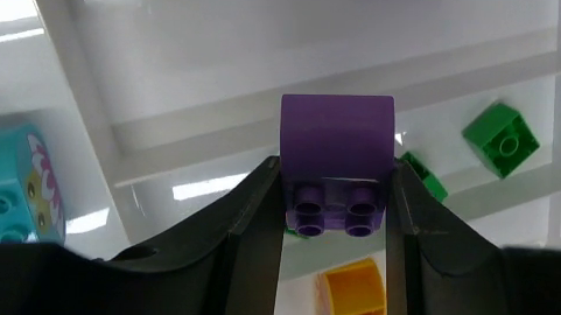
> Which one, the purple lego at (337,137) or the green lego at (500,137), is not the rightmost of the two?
the purple lego
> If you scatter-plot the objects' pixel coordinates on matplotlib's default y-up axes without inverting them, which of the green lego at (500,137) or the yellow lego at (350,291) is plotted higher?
the yellow lego
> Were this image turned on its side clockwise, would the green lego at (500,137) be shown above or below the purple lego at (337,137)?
below
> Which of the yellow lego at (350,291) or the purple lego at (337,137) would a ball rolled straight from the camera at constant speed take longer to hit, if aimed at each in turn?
the yellow lego
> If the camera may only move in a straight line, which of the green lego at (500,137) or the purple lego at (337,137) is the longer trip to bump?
the green lego
